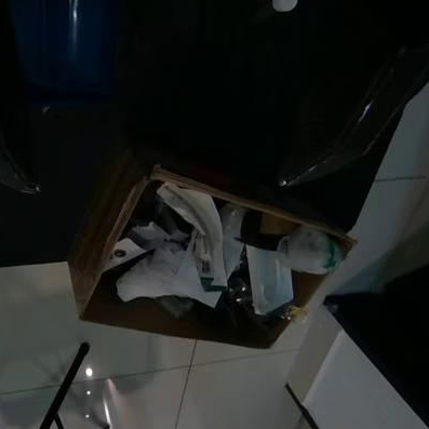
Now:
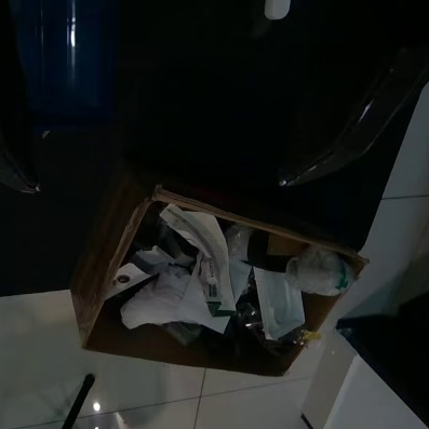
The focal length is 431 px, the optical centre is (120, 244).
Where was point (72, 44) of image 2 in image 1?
[74, 19]
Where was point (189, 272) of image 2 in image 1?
[184, 248]
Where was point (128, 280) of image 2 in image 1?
[124, 254]
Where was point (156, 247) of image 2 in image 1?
[152, 224]
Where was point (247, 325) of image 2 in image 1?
[238, 300]
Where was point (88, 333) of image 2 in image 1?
[84, 304]
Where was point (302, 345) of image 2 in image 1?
[289, 320]
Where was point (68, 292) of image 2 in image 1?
[66, 264]
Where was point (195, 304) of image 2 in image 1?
[188, 279]
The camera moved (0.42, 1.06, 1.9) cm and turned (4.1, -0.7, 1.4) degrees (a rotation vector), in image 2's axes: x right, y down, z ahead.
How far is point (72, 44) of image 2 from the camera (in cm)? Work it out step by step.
Match in image 1: (74, 19)
Lens distortion: small
Corrected for the turn = (74, 19) rotated by (-4.1, 0.7, -1.4) degrees = (76, 58)
Shift in y = 58 - 44 = 14 px
Pixels from centre = 58 - 244 = -186 px
Depth = (focal length * move down - pixels from centre * move ahead) / shift = (431 * 1.06 - (-186) * 1.9) / 14 = (456.86 - (-353.4)) / 14 = 810.26 / 14 = 57.9 cm
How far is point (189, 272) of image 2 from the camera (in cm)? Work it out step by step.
Match in image 1: (184, 248)
Lens distortion: small
Corrected for the turn = (184, 248) rotated by (-4.1, 0.7, -1.4) degrees = (190, 277)
Shift in y = 277 - 272 = 5 px, too small to triangulate
Depth: about 70.7 cm
